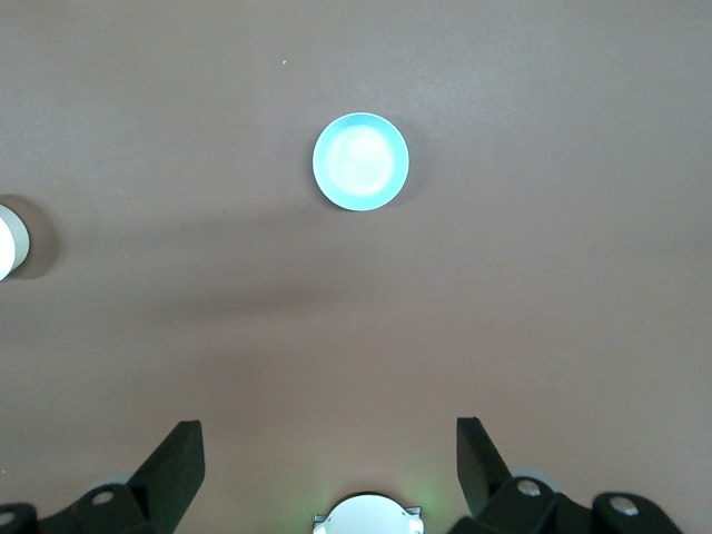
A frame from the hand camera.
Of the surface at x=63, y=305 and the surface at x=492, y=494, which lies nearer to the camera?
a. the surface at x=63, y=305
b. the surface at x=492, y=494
b
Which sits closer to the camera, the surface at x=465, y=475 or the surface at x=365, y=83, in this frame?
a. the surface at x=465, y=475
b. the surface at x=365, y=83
a
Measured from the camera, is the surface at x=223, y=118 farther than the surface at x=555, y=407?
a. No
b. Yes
a
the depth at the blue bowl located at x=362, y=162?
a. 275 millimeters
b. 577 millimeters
b
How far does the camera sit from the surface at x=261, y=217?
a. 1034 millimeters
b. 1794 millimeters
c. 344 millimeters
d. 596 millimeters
d
